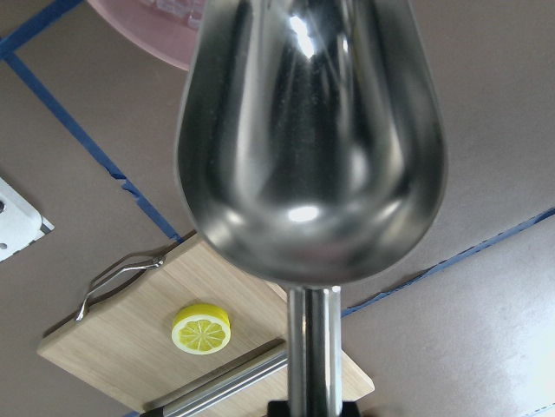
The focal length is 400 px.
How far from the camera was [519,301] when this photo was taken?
1.635 feet

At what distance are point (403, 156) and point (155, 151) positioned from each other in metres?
0.272

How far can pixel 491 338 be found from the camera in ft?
1.737

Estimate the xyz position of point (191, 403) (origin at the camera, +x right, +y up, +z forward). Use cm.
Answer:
(-10.2, -22.9, 46.8)

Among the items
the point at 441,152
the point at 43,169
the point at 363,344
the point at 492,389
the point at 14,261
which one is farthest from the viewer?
the point at 492,389

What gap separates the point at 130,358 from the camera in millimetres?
442

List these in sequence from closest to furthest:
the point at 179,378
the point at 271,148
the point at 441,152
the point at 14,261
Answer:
the point at 271,148 → the point at 441,152 → the point at 14,261 → the point at 179,378

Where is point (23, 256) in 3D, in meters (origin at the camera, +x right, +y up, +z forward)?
(-0.239, -0.046, 0.375)

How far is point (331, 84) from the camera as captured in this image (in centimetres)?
9.3

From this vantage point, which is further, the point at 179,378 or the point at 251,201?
the point at 179,378

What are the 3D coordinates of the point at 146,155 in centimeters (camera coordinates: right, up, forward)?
(-11.1, 4.4, 33.9)

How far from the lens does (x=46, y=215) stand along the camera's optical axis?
0.356 metres

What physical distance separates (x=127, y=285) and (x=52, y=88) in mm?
198

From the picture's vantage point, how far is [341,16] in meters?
0.090

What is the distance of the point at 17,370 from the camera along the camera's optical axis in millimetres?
452

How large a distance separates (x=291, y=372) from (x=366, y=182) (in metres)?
0.055

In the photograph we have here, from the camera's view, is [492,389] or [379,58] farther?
[492,389]

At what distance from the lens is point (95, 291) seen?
404 mm

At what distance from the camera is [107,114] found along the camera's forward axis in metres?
0.317

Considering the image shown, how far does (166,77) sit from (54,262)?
213 millimetres

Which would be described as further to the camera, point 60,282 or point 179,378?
point 179,378

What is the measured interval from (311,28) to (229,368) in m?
0.445
